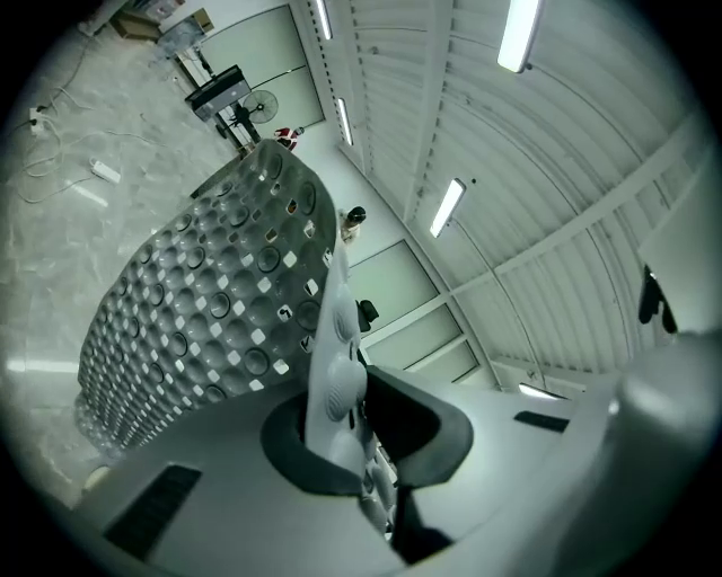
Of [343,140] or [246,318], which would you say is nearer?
[246,318]

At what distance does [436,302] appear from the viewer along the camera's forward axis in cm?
350.1

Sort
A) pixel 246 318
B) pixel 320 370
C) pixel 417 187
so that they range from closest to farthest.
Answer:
pixel 320 370, pixel 246 318, pixel 417 187

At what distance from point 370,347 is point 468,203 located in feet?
10.240

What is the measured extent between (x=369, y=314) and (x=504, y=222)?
2035 millimetres

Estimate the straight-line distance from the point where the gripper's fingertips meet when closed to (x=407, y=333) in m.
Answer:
3.655

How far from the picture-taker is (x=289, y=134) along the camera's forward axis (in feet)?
9.123

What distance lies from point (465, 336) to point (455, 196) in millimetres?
2896

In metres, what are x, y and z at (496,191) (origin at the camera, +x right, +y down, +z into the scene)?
(1.515, -1.061, 1.425)

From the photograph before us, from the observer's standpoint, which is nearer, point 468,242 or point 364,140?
point 468,242

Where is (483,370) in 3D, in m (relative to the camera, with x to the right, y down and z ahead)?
(2.681, 1.797, 2.991)

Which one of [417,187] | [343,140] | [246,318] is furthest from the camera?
[343,140]

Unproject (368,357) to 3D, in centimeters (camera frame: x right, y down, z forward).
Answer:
(19.6, 149.5, 344.3)

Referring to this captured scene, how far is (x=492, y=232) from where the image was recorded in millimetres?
1817

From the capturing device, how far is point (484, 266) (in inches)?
89.21

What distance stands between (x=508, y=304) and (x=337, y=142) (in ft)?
19.436

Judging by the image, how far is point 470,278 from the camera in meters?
2.754

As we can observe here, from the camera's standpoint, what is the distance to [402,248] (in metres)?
3.837

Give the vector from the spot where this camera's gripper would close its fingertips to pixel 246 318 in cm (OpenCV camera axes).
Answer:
(-9.7, -2.9, 1.0)

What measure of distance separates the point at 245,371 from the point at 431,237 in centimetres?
374.9

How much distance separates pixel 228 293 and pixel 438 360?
3938 mm

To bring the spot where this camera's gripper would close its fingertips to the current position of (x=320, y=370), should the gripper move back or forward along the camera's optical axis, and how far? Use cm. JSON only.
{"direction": "back", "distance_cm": 5.4}

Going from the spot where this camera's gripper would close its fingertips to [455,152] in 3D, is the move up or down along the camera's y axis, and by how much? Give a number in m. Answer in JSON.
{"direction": "up", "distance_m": 1.717}

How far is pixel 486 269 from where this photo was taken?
2.259 m

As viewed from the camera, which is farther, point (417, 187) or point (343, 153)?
point (343, 153)

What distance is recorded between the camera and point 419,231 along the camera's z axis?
143.19 inches

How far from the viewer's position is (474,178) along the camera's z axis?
1.610m
